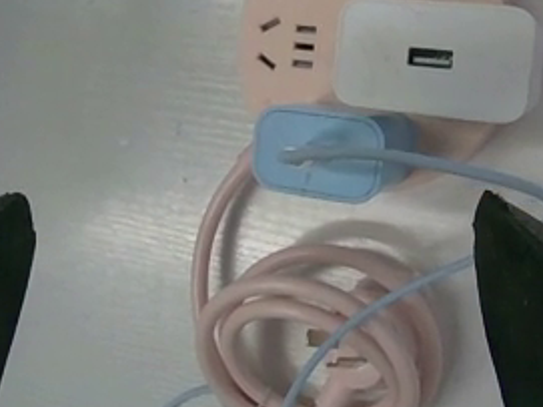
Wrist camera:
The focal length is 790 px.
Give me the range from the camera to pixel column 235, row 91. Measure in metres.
0.328m.
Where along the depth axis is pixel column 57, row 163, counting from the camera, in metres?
0.368m.
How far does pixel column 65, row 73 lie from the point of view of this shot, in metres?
0.359m.
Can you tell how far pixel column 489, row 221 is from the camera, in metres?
0.137m.
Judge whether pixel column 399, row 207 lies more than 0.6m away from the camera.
No.
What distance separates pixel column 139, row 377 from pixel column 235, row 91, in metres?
0.139m.
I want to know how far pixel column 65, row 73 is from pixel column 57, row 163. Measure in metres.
0.042m.
